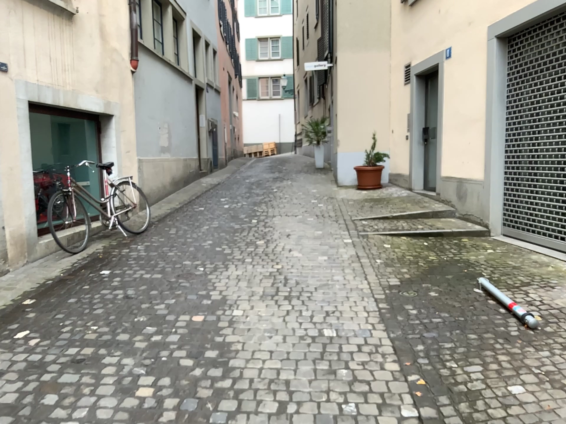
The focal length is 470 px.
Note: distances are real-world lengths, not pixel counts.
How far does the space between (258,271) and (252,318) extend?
1.04 m

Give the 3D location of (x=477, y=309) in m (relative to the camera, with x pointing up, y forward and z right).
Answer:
(-0.70, 3.41, 1.44)

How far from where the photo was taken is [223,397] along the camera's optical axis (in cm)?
244

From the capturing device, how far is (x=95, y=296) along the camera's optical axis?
12.7ft

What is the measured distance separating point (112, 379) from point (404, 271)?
2.79 meters

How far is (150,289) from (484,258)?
327 cm

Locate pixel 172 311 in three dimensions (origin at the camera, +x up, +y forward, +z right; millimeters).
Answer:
(-741, 3531, -790)

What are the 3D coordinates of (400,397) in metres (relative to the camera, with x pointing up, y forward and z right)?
(-0.94, 2.41, 0.62)

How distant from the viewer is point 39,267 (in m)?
4.71

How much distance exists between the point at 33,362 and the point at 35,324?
0.59 meters

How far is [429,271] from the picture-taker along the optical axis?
14.4ft

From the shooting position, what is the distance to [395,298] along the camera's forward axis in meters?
3.72

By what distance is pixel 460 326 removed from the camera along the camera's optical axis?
3137 mm

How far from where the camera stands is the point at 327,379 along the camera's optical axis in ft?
8.48

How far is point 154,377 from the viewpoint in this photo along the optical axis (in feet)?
8.59

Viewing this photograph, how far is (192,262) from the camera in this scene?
4738mm

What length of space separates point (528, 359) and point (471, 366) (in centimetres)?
34
